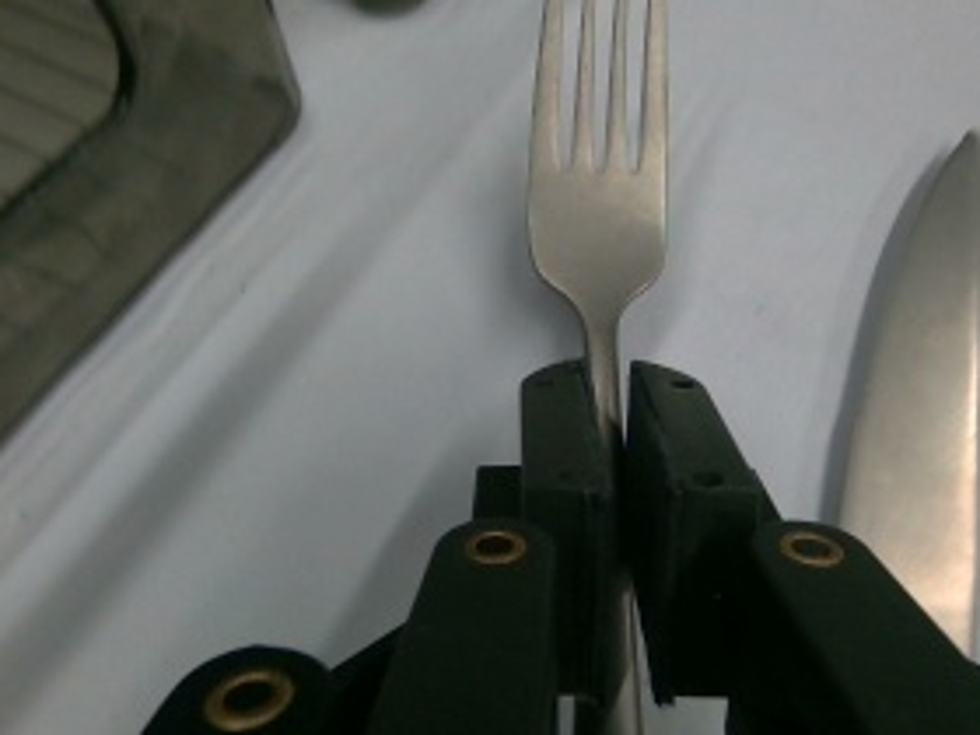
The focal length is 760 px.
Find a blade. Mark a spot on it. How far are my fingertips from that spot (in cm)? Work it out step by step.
Where the fingertips would meet: at (608, 421), depth ≈ 11.2 cm
Blade: at (911, 393), depth ≈ 12.7 cm
Forward = object depth − fingertip depth = 12.7 − 11.2 = 1.5 cm
Right of the fingertips ≈ 5.3 cm
Down from the fingertips ≈ -0.4 cm
Total distance = √(forward² + right² + down²) = √(1.5² + 5.3² + (-0.4)²) = 5.5 cm
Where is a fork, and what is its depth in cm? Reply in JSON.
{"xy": [596, 194], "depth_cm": 11.9}
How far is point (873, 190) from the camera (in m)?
0.149
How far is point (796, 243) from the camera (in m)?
0.143
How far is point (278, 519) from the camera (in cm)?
11.7
